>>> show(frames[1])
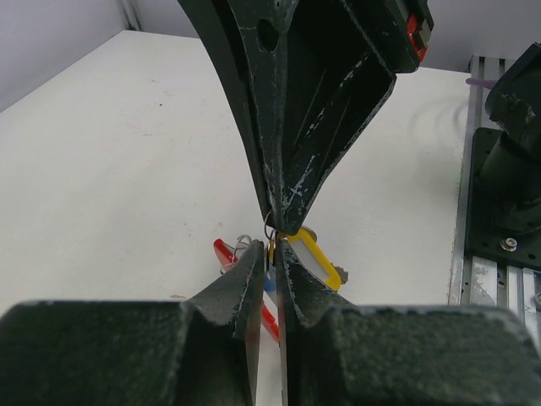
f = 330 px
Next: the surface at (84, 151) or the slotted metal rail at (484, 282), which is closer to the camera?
the slotted metal rail at (484, 282)
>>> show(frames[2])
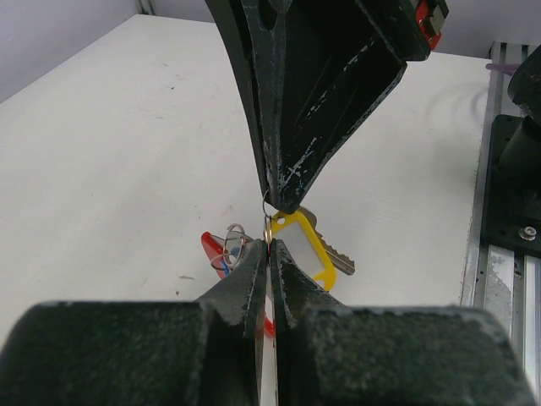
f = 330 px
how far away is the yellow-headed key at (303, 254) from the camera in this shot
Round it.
32 cm
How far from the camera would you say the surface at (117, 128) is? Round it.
47 cm
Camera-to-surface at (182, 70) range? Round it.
55 cm
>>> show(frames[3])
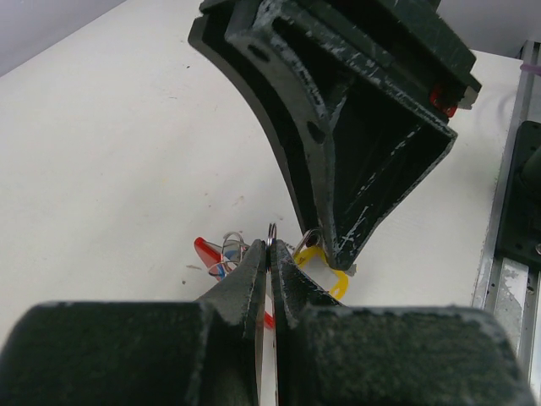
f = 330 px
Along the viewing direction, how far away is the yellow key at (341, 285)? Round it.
30 cm
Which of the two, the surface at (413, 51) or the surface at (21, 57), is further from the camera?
the surface at (21, 57)
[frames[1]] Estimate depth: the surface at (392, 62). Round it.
13 cm
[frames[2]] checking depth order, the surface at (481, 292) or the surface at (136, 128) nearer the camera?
the surface at (481, 292)
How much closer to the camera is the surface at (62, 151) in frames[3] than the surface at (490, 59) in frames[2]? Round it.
10 cm
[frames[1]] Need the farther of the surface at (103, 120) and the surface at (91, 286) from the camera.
the surface at (103, 120)
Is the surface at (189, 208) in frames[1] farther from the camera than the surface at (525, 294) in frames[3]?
yes
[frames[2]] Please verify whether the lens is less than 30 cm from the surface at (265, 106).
yes
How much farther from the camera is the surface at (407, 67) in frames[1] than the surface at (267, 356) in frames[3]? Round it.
3 cm
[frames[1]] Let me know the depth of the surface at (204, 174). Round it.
42 cm
